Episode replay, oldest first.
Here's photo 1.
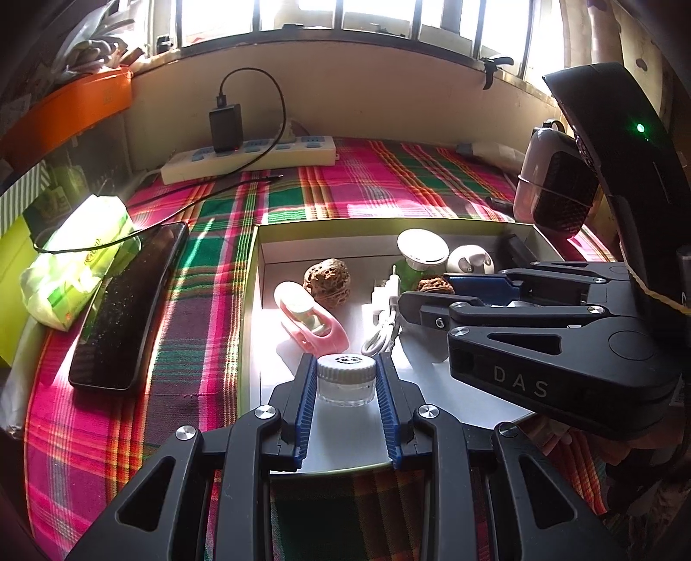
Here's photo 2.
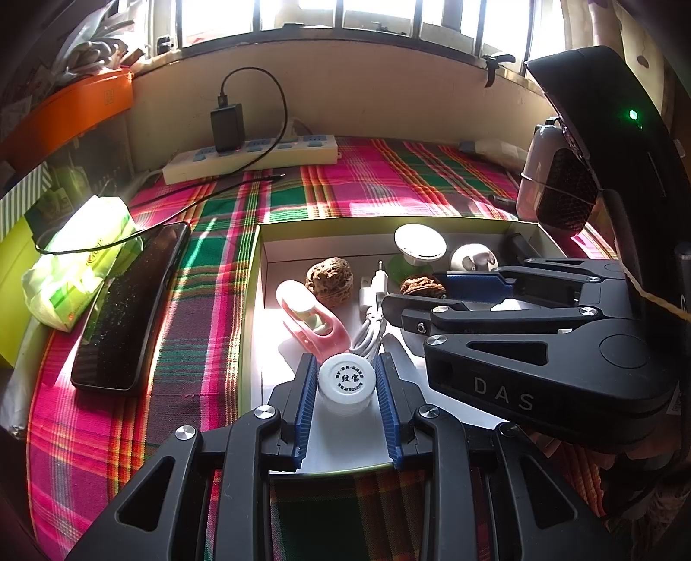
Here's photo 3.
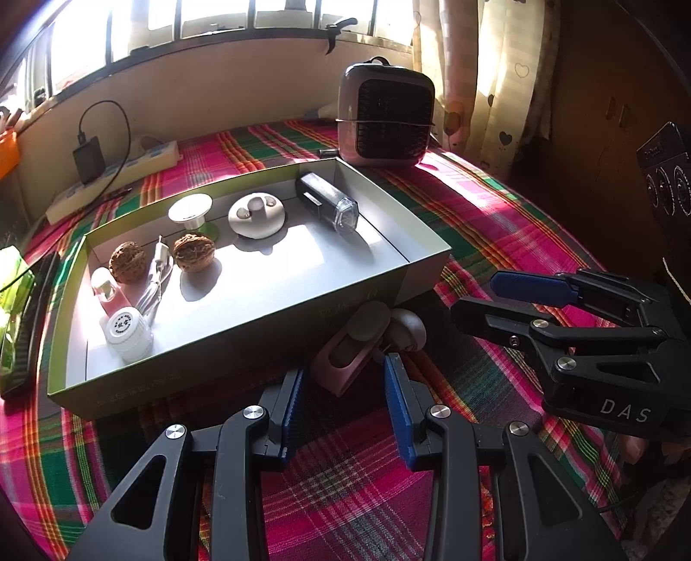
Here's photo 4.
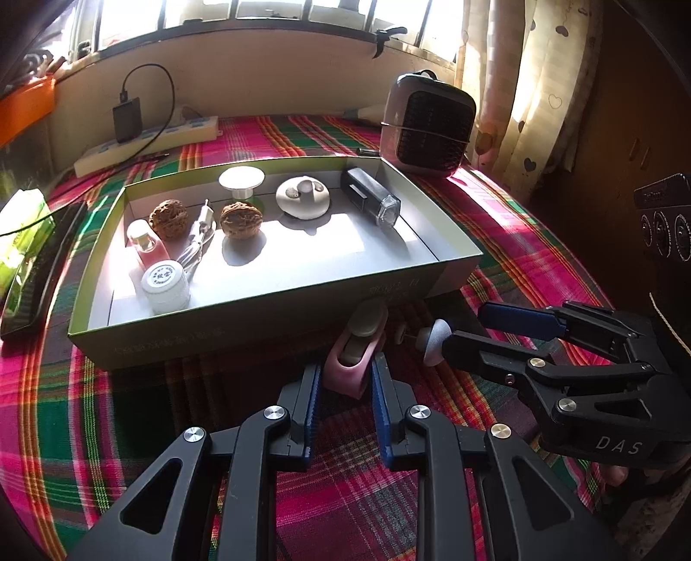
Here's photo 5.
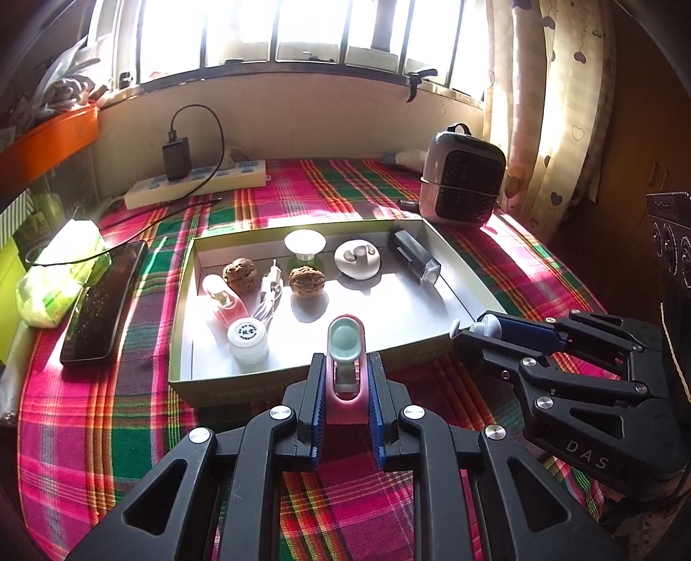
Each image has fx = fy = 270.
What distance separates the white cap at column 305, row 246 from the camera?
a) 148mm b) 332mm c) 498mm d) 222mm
d
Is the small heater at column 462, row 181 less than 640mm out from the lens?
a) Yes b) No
a
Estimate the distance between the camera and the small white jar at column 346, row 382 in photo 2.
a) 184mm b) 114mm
b
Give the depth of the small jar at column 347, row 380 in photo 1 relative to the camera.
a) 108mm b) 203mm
a
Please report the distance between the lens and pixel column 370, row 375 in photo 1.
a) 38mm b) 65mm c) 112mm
c
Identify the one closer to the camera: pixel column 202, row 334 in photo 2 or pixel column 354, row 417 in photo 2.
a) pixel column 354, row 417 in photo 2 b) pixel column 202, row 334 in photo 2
a
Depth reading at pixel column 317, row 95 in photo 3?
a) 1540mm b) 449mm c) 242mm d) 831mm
b
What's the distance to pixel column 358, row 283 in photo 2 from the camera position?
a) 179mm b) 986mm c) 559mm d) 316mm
a
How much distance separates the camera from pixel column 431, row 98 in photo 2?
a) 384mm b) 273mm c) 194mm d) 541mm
a
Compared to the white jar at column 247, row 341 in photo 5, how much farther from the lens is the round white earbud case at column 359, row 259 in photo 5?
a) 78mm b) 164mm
a
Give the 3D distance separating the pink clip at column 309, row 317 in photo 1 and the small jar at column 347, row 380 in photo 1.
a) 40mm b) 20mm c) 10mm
a
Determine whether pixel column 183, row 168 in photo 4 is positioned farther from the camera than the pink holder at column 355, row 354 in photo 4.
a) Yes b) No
a
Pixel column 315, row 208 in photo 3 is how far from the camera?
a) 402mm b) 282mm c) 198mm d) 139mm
c
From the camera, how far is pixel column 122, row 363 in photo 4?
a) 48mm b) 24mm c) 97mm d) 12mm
c
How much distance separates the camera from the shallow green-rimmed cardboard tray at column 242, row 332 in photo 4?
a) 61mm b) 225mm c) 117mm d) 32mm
c
